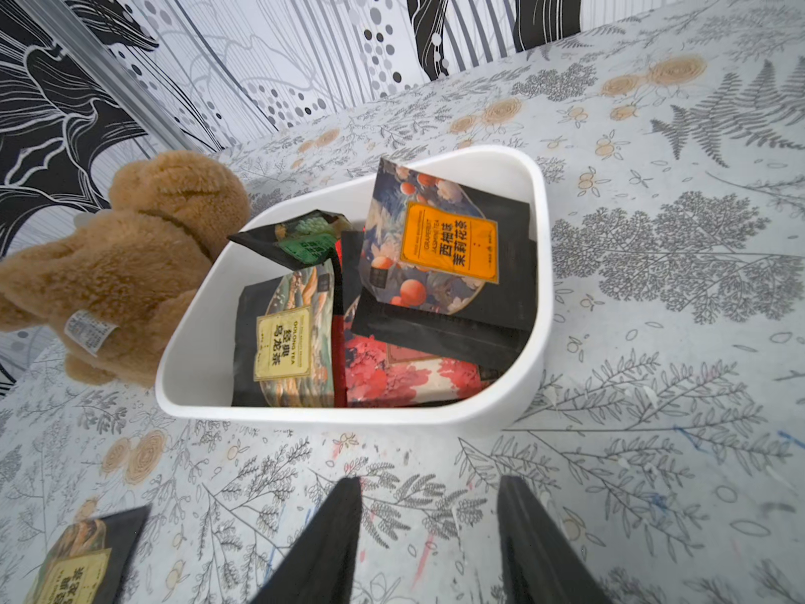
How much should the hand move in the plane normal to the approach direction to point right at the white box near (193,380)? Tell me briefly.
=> You'd move 15.8 cm left and 5.6 cm down.
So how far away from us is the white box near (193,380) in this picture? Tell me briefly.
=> The white box sits 22.4 cm from the camera.
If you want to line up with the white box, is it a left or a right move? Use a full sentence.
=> The side of the gripper that the white box is on is the left.
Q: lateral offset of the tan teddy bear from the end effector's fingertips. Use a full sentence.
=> The side-to-side move that centers the gripper on the tan teddy bear is 23.4 cm left.
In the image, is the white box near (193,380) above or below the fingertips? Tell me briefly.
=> The white box near (193,380) appears above the fingertips in the image.
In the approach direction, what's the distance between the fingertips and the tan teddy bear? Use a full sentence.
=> Ignoring sideways offset, the tan teddy bear is ahead of the fingertips along the gripper's axis by 16.0 cm.
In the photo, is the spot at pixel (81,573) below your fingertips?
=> Yes.
